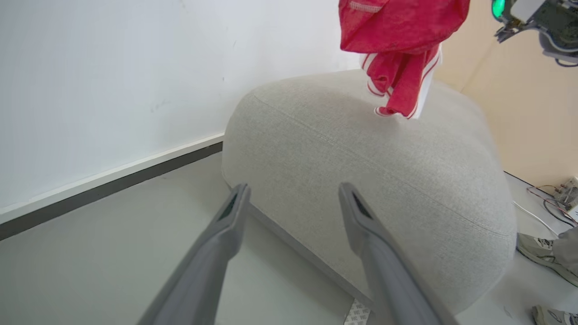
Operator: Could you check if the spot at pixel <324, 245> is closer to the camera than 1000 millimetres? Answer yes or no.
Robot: yes
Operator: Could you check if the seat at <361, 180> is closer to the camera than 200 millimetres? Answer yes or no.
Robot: no
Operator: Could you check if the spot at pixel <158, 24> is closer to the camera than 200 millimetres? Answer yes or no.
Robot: no
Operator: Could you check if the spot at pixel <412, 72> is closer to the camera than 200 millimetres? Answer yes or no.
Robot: no
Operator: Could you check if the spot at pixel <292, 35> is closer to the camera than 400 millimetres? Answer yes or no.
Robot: no
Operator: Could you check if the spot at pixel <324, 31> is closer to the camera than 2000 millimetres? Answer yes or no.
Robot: yes
